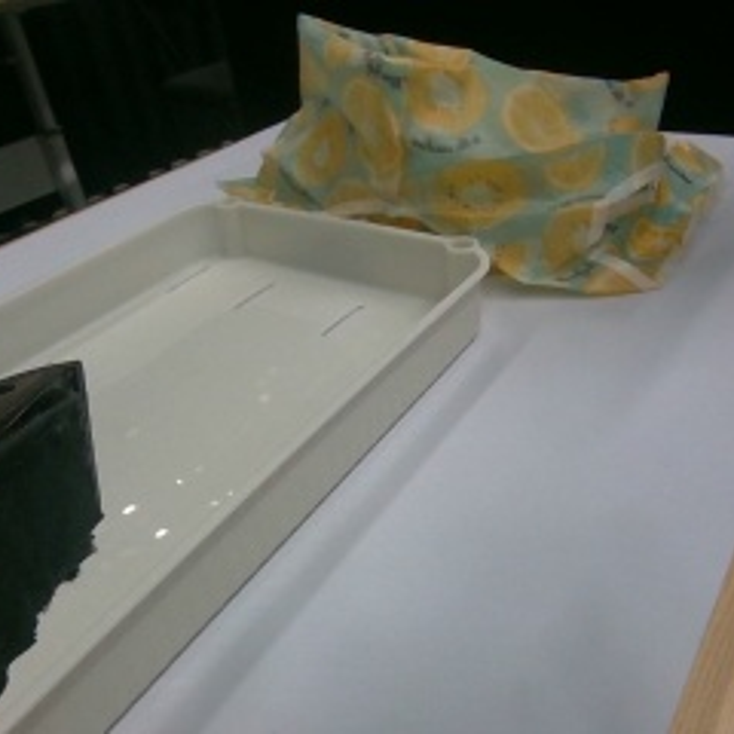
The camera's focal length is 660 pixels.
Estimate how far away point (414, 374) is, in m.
0.28
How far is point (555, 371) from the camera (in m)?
0.30
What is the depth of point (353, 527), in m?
0.24
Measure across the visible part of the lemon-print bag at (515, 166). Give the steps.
Physical size ≈ 26.3 cm
Opposite edges: (283, 128), (711, 198)
Size in pixels = sqrt((711 - 283)^2 + (198 - 128)^2) = 434 px
